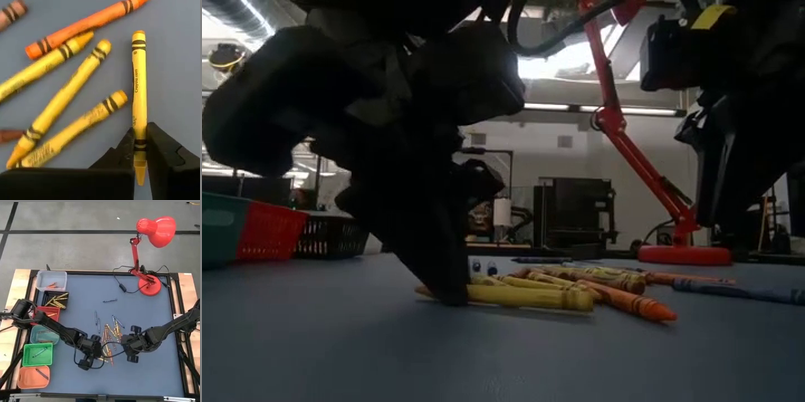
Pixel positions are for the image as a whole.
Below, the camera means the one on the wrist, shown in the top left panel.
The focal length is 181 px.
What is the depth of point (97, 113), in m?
0.098
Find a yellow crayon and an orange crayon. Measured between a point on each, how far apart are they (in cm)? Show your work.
Yellow crayon: pixel (139, 94), depth: about 9.9 cm
Orange crayon: pixel (83, 26), depth: about 10.6 cm
Difference in the image plane: about 5.2 cm
Depth difference = 10.6 - 9.9 = 0.7 cm
Straight-line distance = sqrt(difference in the image plane^2 + depth difference^2) = sqrt(5.2^2 + 0.7^2) = 5.2 cm
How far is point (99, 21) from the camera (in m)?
0.108
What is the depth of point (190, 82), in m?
0.109
